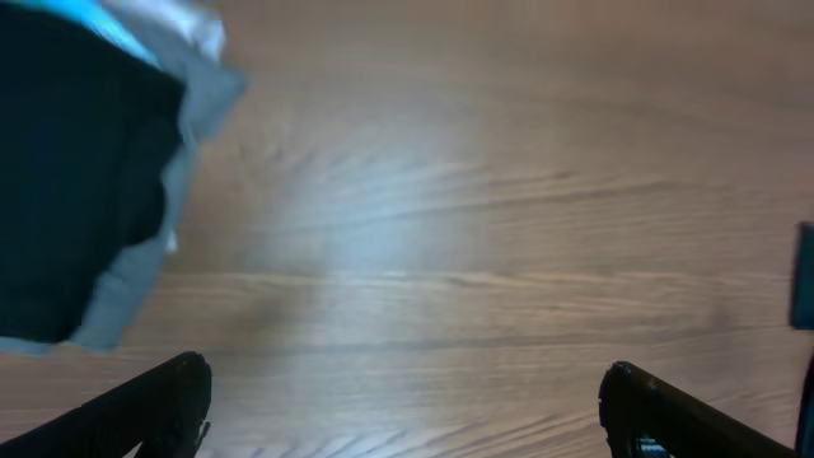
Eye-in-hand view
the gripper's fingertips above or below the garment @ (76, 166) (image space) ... below
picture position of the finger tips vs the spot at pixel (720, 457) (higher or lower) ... higher
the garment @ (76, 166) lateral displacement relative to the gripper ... 20 centimetres to the left
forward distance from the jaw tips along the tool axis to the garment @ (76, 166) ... 17 centimetres
